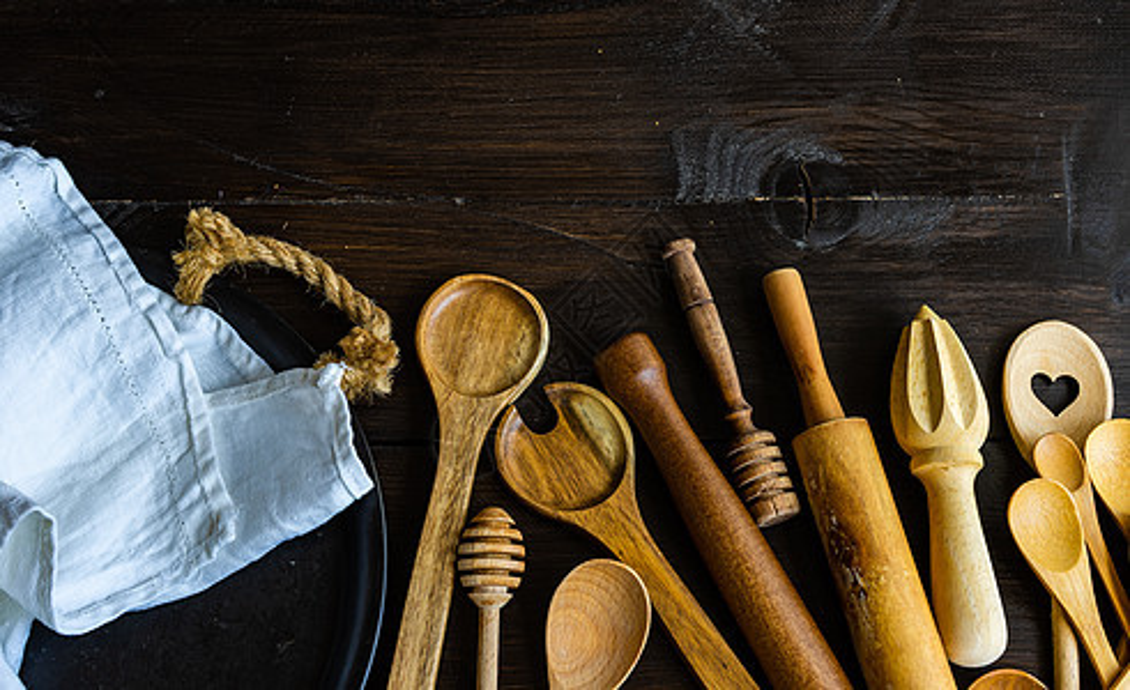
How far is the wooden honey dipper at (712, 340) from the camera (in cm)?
62.8
